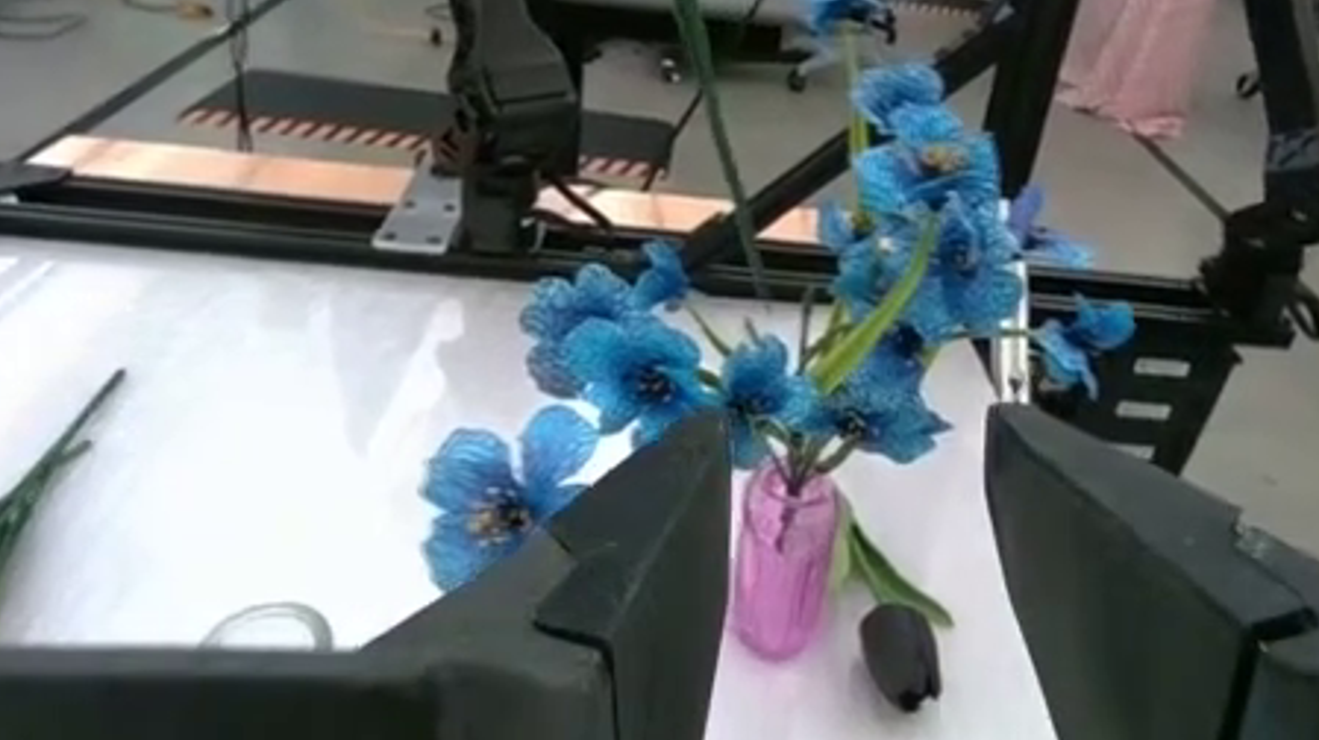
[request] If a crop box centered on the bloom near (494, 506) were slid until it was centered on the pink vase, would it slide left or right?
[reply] right
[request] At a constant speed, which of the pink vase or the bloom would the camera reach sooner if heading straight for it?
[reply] the bloom
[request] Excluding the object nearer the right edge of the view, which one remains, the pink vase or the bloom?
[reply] the bloom
